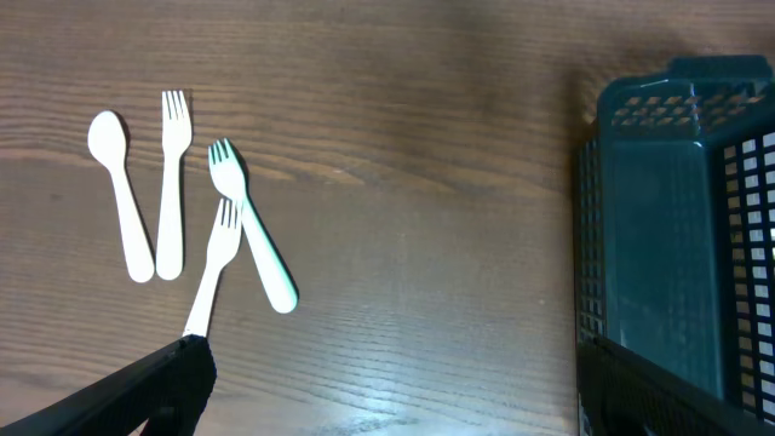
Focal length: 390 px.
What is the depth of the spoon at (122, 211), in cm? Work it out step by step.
True size ≈ 15.8 cm
Opposite edges: (100, 113), (138, 281)
Size in the image = √((138 - 100)² + (281 - 113)²) = 172 px
Depth = focal length · true size / size in the image = 390 · 15.8 / 172 = 35.8 cm
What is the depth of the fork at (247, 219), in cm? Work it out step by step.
True size ≈ 15.9 cm
Opposite edges: (214, 145), (288, 312)
Size in the image = √((288 - 214)² + (312 - 145)²) = 183 px
Depth = focal length · true size / size in the image = 390 · 15.9 / 183 = 33.9 cm
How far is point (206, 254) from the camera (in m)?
0.336
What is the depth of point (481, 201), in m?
0.319
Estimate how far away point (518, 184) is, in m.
0.318
